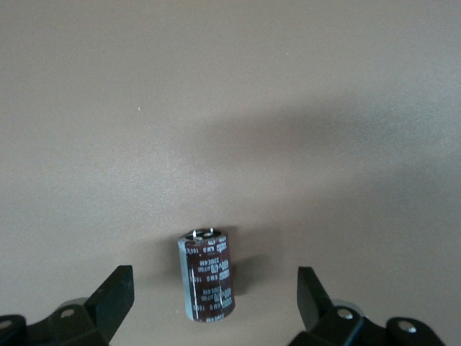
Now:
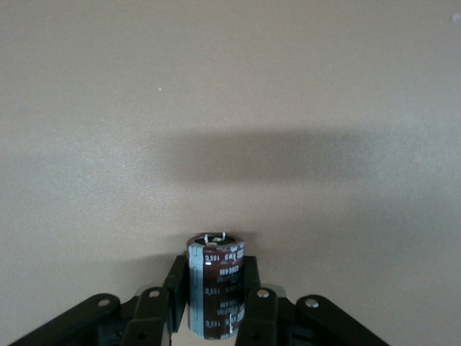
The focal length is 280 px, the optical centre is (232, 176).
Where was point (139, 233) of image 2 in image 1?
[145, 238]
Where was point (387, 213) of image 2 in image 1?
[368, 181]
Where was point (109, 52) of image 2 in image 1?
[91, 86]
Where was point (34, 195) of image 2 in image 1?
[55, 219]
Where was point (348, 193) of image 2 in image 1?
[327, 169]
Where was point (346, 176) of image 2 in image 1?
[322, 154]
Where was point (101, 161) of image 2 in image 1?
[102, 180]
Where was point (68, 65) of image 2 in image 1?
[60, 104]
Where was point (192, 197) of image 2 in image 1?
[185, 198]
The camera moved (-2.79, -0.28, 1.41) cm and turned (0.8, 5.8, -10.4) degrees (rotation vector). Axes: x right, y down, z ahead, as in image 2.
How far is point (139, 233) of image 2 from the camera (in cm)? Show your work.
Same point in image 1: (145, 238)
Lens distortion: small
With the camera's turn undone = (145, 238) rotated by (-0.8, -5.8, 10.4) degrees = (102, 225)
Disparity in x = 102 - 139 = -37 px
Pixels from centre = 102 - 232 = -130 px
Depth = (focal length * move right - pixels from centre * move ahead) / disparity = (280 * (-2.79) - (-130) * 1.41) / (-37) = (-781.2 - (-183.3)) / (-37) = -597.9 / (-37) = 16.2 cm
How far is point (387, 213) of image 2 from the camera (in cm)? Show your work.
Same point in image 1: (368, 181)
Lens distortion: small
With the camera's turn undone = (368, 181) rotated by (-0.8, -5.8, 10.4) degrees = (331, 206)
Disparity in x = 331 - 387 = -56 px
Pixels from centre = 331 - 232 = 99 px
Depth = (focal length * move right - pixels from centre * move ahead) / disparity = (280 * (-2.79) - 99 * 1.41) / (-56) = (-781.2 - 139.59) / (-56) = -920.79 / (-56) = 16.4 cm
